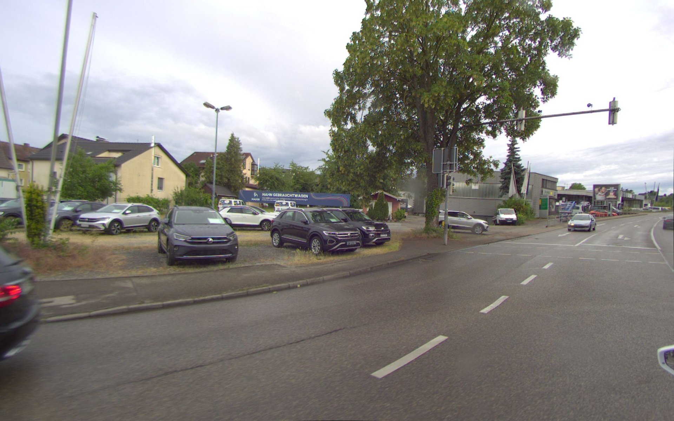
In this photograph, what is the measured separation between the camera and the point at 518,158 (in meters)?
51.0

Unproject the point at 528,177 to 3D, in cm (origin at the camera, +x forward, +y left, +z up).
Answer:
(5558, -3039, 546)

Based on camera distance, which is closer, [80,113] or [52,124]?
[52,124]

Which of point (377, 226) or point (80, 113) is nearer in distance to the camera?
point (80, 113)

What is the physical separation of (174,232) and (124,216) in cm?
1064

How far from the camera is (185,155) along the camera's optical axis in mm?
68718

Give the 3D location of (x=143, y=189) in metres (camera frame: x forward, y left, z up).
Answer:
(40.72, 23.13, 2.71)

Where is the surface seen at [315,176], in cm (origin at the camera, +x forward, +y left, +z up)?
(7688, 547, 788)

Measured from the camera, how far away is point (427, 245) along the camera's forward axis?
14877 mm

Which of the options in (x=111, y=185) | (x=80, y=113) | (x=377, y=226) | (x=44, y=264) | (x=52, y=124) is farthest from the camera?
(x=111, y=185)

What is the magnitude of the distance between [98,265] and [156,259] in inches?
52.5

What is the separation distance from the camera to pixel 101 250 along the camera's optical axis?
10.3 meters

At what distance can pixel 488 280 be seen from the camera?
8.09 metres

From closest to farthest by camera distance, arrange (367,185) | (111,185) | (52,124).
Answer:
(52,124) → (367,185) → (111,185)

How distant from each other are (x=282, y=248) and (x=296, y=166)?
220 ft

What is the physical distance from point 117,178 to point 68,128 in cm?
2661

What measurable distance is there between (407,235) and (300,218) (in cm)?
753

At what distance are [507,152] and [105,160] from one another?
50.5 meters

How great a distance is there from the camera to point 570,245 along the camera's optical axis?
661 inches

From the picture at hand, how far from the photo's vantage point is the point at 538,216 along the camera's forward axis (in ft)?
164

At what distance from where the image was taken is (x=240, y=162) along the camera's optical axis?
60184mm

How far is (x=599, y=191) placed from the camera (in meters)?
61.3

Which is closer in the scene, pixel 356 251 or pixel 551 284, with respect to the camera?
pixel 551 284
